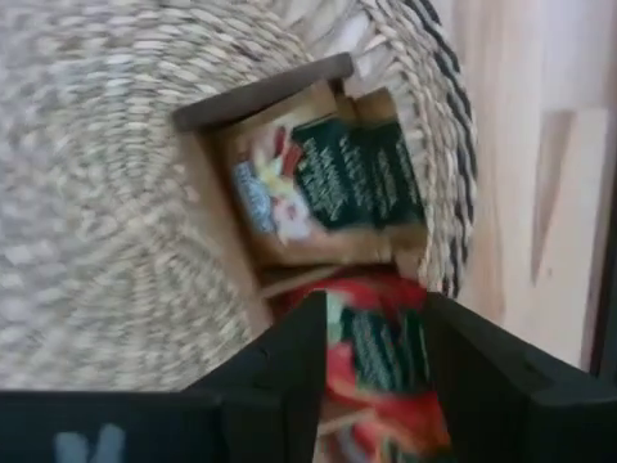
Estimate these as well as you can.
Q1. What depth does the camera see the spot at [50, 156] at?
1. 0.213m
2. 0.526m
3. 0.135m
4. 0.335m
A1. 1

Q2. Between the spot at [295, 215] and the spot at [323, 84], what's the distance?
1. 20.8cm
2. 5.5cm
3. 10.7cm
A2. 2

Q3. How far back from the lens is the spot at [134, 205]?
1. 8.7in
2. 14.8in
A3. 1

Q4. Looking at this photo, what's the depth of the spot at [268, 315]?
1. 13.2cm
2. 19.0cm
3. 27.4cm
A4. 2

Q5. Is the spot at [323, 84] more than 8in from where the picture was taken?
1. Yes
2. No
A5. 2

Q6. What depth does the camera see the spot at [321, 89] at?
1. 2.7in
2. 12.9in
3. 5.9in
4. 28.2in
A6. 3

